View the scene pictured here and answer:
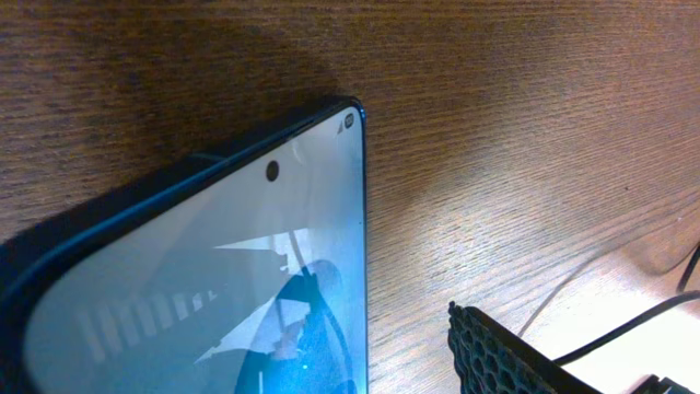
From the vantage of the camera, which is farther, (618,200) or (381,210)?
(618,200)

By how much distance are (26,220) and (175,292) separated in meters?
0.032

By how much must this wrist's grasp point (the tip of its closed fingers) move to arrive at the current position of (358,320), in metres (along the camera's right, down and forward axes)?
(0.004, 0.008, 0.026)

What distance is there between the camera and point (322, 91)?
3.40 inches

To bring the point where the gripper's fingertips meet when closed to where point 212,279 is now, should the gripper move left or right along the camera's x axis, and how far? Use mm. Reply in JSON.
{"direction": "left", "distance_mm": 27}

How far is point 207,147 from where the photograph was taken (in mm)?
78

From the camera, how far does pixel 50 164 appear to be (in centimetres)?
6.6

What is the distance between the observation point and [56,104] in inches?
2.49

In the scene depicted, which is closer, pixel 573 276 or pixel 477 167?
pixel 477 167

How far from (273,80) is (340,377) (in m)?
0.100

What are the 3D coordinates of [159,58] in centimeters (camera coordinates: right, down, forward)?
(-3.7, -2.7, 6.8)

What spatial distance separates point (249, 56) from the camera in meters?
0.075

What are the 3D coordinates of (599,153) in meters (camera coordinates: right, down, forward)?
(0.116, -0.020, 0.164)

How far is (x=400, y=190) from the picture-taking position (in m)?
0.112

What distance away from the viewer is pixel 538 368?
0.206 ft

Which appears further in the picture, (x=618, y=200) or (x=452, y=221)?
(x=618, y=200)

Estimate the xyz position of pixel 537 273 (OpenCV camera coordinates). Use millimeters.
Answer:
(95, 39, 180)

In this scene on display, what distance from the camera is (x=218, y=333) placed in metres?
0.078

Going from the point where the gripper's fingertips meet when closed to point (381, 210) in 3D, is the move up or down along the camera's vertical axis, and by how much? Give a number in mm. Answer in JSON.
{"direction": "up", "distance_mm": 30}

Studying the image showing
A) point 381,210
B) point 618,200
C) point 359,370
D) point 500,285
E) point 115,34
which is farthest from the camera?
point 618,200

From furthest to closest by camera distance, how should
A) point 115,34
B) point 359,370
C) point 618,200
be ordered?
1. point 618,200
2. point 359,370
3. point 115,34

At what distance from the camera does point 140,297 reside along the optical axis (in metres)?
0.063

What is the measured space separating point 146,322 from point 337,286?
53 mm

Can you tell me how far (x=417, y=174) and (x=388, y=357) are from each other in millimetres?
80

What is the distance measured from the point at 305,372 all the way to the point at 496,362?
0.057 metres

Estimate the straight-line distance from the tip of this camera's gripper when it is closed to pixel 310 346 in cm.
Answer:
1.7

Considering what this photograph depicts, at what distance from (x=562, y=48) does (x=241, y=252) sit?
0.126 metres
